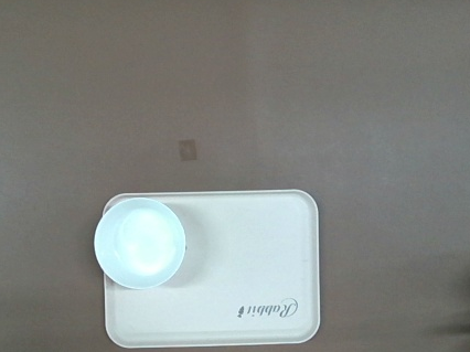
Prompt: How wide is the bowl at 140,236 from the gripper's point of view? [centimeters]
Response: 12.1 cm.

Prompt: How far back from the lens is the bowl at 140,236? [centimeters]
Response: 59.4 cm.

